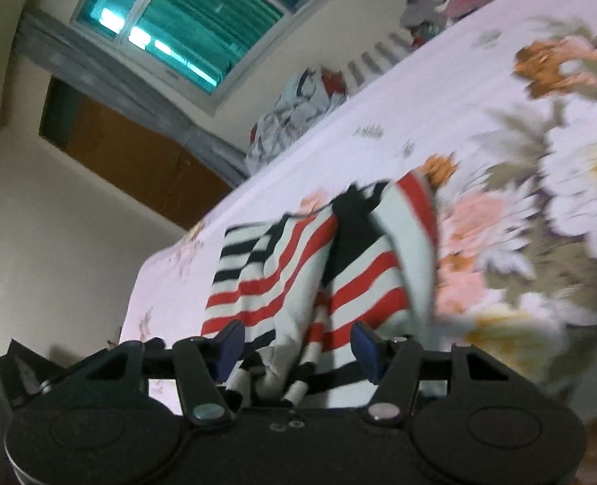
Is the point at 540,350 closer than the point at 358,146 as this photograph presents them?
Yes

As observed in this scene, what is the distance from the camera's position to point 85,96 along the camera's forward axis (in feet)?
5.47

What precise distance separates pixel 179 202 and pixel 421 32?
2324 mm

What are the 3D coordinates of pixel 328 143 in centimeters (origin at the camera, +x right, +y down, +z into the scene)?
(4.7, -15.6, 44.8)

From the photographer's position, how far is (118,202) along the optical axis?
8.192 ft

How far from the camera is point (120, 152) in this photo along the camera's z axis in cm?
211.5

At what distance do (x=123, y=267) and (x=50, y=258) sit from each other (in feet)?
2.33

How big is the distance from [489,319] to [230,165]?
6.811ft

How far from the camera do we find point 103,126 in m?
1.90

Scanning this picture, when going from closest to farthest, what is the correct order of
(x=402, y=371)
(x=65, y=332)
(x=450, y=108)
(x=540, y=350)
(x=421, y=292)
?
(x=402, y=371), (x=540, y=350), (x=421, y=292), (x=450, y=108), (x=65, y=332)

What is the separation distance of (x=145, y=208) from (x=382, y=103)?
2.78 meters

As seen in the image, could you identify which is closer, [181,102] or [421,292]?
[421,292]

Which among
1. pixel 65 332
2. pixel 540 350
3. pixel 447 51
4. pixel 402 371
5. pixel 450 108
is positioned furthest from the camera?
pixel 65 332

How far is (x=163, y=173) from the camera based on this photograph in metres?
2.28

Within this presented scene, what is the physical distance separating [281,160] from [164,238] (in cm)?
254.1

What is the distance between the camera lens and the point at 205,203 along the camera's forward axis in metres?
2.48

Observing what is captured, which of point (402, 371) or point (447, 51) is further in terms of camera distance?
point (447, 51)

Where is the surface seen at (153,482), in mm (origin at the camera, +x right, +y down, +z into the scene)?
(-24, 39, 32)

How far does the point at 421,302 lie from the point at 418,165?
152mm

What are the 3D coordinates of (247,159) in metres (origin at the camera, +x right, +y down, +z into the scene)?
(-0.251, -0.413, 1.411)

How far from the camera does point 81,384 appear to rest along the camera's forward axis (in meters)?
0.05

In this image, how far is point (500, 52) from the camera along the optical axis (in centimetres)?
23.9

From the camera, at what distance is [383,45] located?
131.4 centimetres
